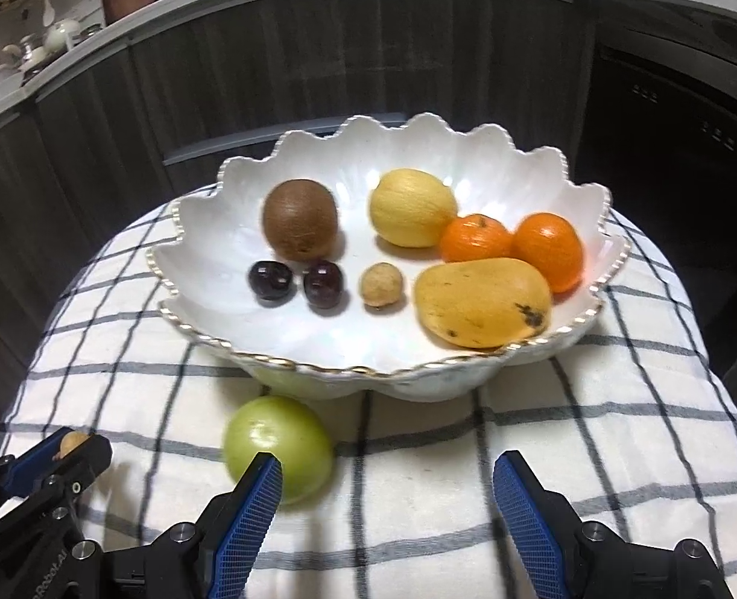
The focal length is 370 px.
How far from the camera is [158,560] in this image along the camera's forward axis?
0.187ft

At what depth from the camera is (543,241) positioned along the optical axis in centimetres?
17.8

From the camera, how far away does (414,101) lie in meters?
0.719

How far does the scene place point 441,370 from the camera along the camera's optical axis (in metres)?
0.114

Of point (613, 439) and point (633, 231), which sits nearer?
point (613, 439)

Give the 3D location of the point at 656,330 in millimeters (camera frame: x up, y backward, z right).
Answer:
(-13, -200, 198)

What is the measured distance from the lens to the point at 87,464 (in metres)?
0.124

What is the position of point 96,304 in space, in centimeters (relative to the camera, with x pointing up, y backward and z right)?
(0.6, -27.7, -25.1)

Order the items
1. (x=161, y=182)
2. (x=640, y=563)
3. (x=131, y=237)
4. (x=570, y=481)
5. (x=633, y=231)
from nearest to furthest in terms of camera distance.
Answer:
1. (x=640, y=563)
2. (x=570, y=481)
3. (x=633, y=231)
4. (x=131, y=237)
5. (x=161, y=182)

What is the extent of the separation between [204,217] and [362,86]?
0.606 meters

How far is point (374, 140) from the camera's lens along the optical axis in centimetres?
32.1

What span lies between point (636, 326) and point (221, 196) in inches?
12.39

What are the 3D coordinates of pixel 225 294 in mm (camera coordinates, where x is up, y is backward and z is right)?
(5, -227, -91)

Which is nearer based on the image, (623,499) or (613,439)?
(623,499)

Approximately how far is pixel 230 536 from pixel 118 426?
16.9 cm

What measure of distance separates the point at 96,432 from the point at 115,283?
0.168 m

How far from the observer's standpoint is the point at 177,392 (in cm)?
20.0

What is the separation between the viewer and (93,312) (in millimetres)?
270

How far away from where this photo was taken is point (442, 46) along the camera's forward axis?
62.5 cm

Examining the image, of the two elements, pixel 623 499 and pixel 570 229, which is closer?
pixel 623 499

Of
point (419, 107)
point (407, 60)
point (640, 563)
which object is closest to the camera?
point (640, 563)

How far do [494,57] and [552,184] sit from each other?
1.951 ft

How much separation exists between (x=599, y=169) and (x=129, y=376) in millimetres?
848
